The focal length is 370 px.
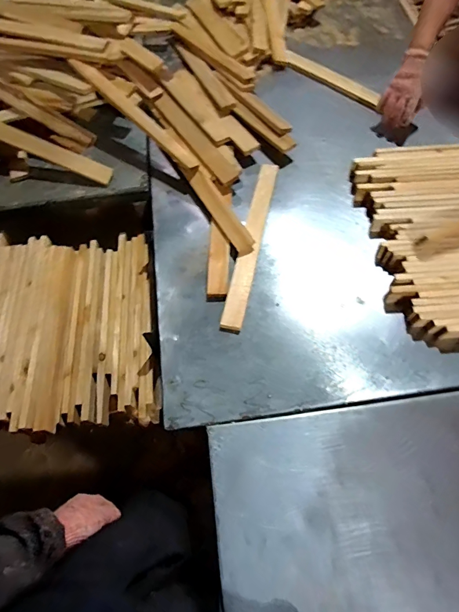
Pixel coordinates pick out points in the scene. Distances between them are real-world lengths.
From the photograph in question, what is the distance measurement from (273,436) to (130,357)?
407 millimetres

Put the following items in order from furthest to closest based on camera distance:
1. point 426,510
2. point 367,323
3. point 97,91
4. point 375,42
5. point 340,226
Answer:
point 375,42, point 97,91, point 340,226, point 367,323, point 426,510

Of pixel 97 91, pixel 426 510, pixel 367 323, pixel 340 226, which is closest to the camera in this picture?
pixel 426 510

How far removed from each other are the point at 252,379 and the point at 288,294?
22.3cm

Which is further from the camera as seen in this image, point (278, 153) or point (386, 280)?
point (278, 153)

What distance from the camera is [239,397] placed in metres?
0.760

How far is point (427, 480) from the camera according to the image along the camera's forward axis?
672 millimetres

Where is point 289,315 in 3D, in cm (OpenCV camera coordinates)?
(13.5, 2.2, 84.4)

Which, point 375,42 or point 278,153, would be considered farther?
point 375,42

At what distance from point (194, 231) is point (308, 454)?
582mm

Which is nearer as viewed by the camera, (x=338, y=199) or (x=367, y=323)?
(x=367, y=323)

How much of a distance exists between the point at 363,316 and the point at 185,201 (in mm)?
543

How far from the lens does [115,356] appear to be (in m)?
0.926

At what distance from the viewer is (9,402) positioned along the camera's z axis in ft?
2.719

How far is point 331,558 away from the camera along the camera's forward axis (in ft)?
2.085

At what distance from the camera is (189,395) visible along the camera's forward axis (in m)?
0.763

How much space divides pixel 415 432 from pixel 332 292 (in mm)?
341

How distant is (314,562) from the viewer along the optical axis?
634 millimetres

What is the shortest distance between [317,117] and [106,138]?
0.678 m

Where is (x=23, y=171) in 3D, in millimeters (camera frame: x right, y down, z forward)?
(-597, -388, 1084)

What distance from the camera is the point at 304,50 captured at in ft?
4.346

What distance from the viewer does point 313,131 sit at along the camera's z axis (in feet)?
3.562

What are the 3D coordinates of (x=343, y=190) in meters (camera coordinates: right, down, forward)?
(0.303, -0.308, 0.996)
